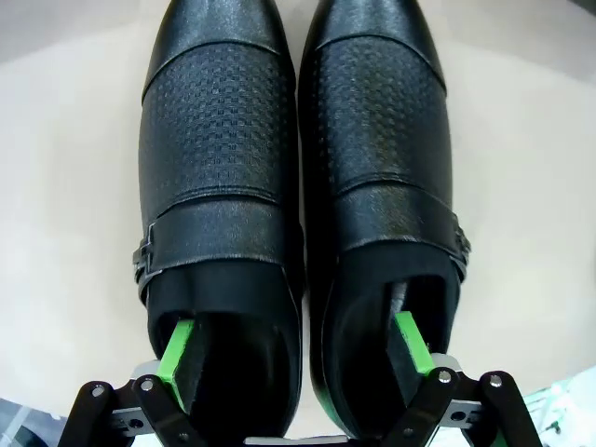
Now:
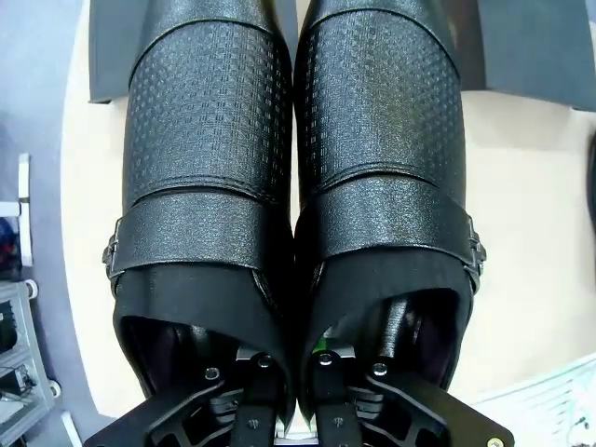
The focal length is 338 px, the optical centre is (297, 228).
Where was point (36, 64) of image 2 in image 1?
out of view
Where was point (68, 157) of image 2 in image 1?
out of view
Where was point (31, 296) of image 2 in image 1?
out of view
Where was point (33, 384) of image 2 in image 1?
out of view
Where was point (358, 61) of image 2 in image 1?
moved
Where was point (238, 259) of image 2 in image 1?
moved
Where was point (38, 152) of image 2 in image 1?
out of view
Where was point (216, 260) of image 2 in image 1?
moved
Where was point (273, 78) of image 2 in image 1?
moved
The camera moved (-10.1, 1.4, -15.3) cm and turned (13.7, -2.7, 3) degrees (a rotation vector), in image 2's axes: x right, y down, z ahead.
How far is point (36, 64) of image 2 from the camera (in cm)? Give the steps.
Match in image 1: out of view, so can't triangulate
Depth by eye ≈ 117.5 cm
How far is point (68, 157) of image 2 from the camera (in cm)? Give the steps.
Match in image 1: out of view, so can't triangulate
Depth by eye ≈ 34.4 cm
